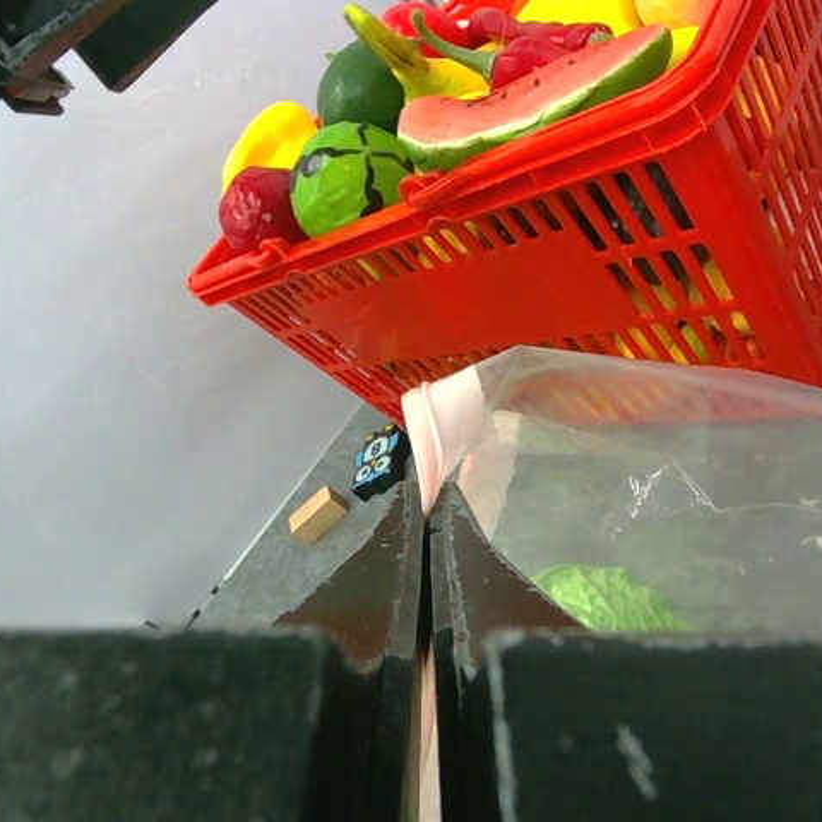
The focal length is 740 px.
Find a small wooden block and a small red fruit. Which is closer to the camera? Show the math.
Small wooden block: pixel (321, 512), depth ~ 67.6 cm
Small red fruit: pixel (256, 209), depth ~ 49.4 cm
Comparison: 49.4 < 67.6
Closer: small red fruit
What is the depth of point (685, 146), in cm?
28.8
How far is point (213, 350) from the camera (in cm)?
78.7
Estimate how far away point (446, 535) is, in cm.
11.2
